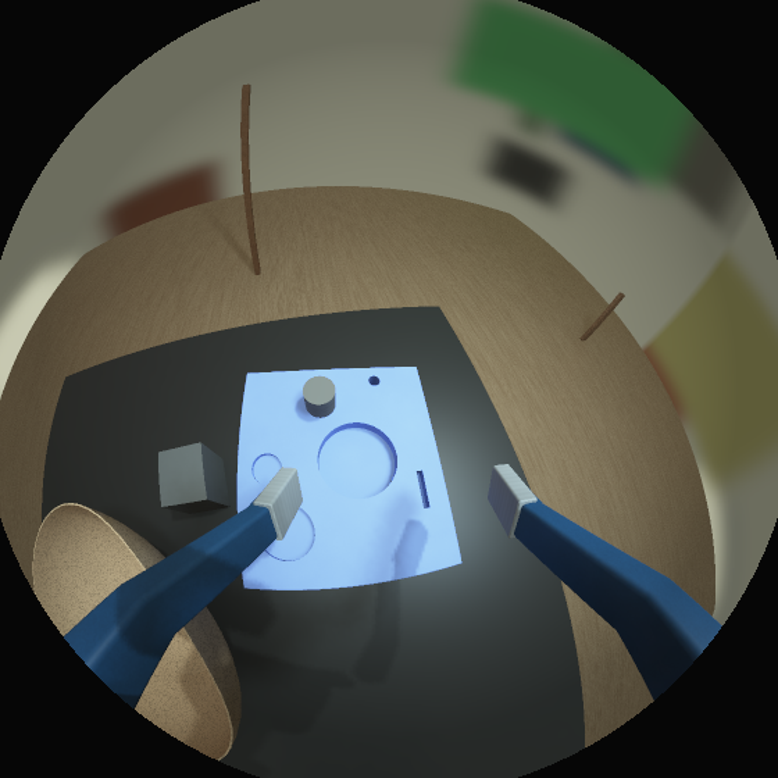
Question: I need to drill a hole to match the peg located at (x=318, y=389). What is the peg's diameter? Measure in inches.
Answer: 0.8

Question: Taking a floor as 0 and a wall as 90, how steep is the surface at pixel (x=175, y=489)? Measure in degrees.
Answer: 0

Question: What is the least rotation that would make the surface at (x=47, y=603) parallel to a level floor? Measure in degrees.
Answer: 85

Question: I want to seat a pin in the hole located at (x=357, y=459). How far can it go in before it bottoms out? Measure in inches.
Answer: 0.4

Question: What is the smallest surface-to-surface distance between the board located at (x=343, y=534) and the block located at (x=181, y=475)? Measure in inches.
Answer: 0.5

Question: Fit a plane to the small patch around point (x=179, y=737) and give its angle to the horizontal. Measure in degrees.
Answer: 74

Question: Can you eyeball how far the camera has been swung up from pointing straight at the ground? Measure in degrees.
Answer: 33

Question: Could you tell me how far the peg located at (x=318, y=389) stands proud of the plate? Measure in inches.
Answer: 0.8

